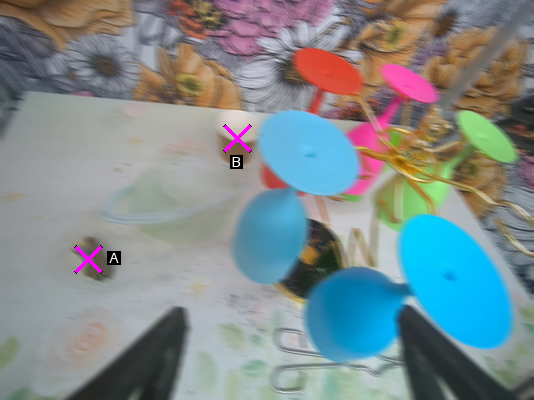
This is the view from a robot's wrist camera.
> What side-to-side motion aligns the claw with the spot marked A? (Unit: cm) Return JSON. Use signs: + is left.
{"left_cm": 29.2}
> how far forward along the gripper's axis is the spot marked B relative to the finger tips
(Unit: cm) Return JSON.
{"answer_cm": 38.9}
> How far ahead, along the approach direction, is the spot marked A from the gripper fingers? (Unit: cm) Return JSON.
{"answer_cm": 19.3}
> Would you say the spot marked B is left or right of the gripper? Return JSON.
{"answer": "left"}
